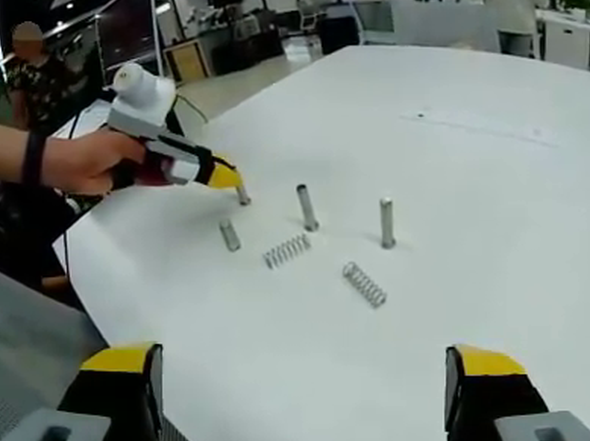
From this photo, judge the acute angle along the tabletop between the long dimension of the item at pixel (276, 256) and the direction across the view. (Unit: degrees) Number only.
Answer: 26
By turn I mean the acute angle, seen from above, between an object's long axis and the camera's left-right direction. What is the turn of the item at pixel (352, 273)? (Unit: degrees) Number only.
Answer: 61
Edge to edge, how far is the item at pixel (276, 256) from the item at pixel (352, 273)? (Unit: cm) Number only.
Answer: 5.8
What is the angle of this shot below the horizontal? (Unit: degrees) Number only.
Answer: 39
